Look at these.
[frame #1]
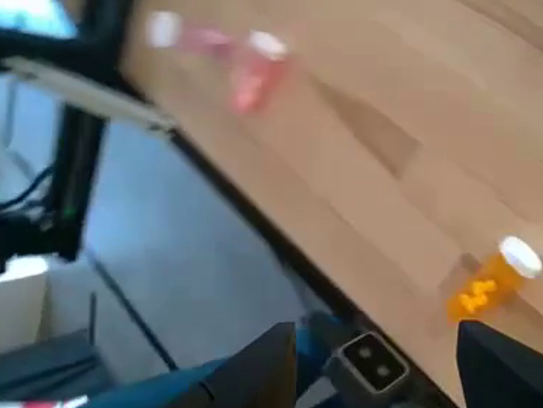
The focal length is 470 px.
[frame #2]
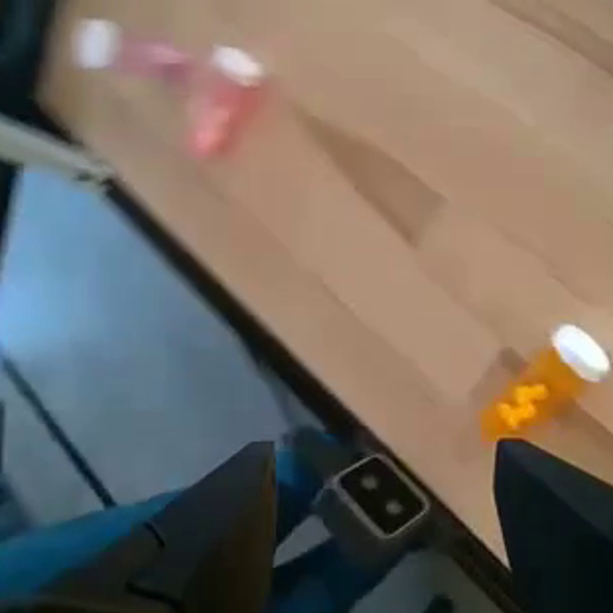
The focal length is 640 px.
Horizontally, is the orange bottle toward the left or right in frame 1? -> right
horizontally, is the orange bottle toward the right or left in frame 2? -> right
